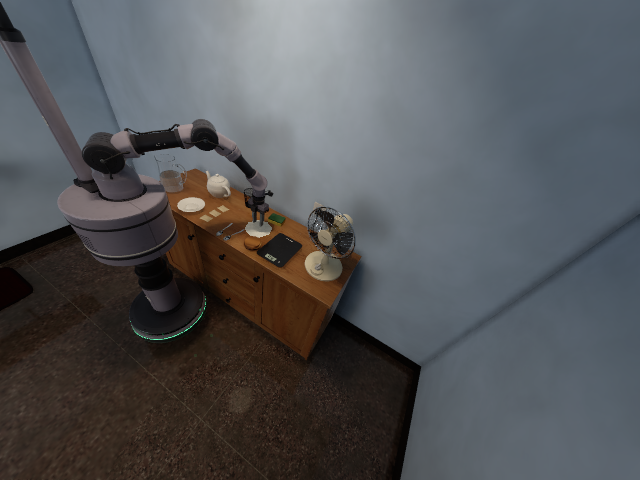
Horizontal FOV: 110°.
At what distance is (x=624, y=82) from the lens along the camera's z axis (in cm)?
60.9

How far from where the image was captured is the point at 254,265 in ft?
4.077

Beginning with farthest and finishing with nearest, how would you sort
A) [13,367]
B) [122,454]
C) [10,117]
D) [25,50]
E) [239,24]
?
[10,117] → [13,367] → [122,454] → [239,24] → [25,50]

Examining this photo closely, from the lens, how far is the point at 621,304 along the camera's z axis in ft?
2.104

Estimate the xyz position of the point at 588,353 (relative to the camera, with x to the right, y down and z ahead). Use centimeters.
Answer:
(77.9, 32.9, 65.8)

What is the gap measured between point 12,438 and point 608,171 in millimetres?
2722

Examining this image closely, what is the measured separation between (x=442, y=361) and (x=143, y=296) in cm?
195.3

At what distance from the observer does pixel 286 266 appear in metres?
1.201

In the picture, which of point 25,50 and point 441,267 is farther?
point 441,267

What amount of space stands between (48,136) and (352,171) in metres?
2.207

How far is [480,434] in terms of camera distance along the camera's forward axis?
87.0 cm

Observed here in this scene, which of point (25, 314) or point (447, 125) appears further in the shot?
point (25, 314)

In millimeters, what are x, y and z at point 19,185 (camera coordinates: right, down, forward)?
(-2143, -389, 1617)

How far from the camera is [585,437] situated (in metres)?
0.567

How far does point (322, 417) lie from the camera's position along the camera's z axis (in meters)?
1.414

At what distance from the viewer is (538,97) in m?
0.698

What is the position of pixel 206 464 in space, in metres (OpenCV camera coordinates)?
(-0.589, 1.166, 1.177)

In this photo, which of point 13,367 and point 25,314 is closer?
point 13,367

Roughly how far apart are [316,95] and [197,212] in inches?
36.91

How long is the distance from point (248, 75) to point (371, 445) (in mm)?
2169

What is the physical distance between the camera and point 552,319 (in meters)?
0.828

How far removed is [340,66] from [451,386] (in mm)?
1621

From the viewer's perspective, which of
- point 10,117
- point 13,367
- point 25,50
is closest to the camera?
point 25,50
